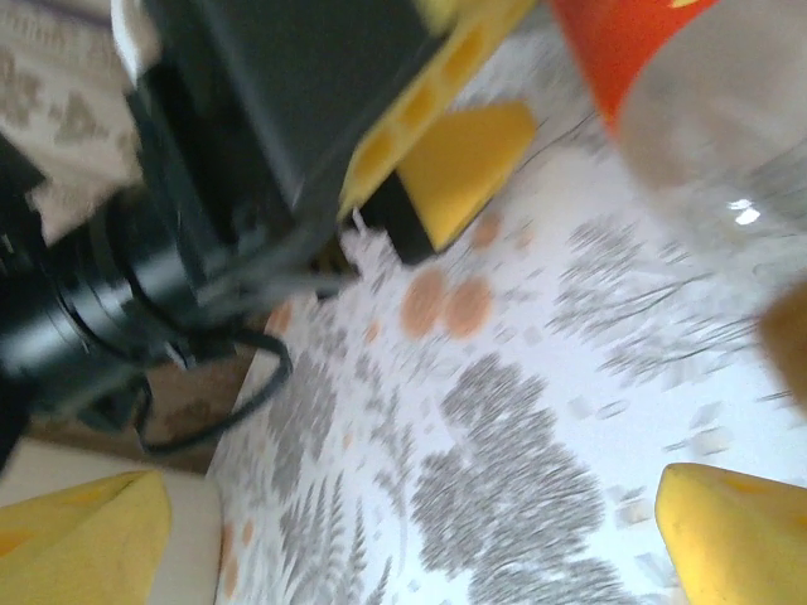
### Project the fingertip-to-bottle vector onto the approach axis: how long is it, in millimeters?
107 millimetres

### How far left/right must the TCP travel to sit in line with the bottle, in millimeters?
Right by 96 millimetres

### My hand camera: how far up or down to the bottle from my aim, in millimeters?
Up by 70 millimetres

